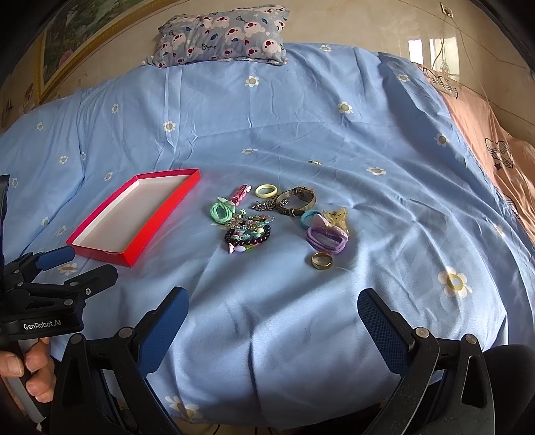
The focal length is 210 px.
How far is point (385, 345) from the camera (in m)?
0.070
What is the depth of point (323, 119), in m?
0.555
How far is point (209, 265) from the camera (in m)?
0.223
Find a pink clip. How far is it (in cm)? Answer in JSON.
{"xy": [242, 191], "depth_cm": 36.4}
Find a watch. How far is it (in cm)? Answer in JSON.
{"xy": [305, 194], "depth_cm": 32.5}
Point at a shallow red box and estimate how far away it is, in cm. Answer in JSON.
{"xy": [116, 233], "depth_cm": 31.3}
